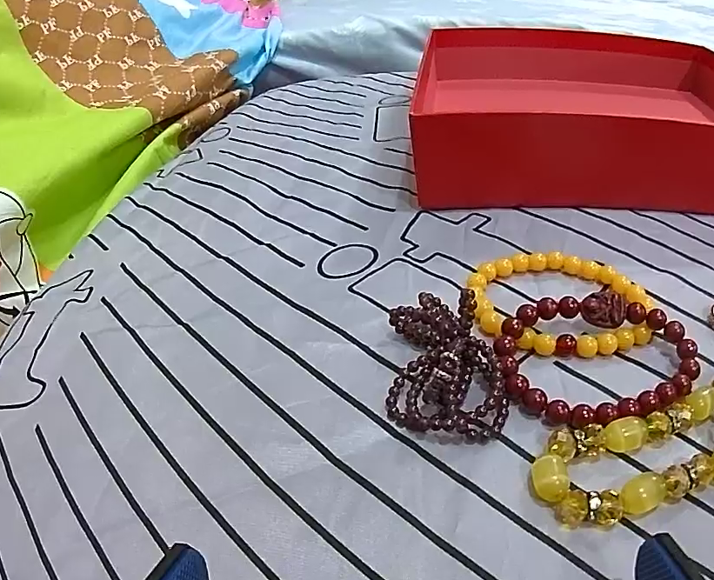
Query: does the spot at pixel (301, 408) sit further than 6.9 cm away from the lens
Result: Yes
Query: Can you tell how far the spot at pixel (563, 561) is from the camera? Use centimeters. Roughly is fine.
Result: Its depth is about 11 cm.
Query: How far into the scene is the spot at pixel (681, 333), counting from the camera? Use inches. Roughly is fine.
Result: I'd estimate 6 in.
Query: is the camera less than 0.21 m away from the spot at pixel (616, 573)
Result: Yes
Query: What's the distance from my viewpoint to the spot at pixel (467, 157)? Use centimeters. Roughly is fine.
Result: Depth: 24 cm.
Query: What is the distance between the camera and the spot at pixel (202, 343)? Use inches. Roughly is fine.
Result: Looks like 8 in.
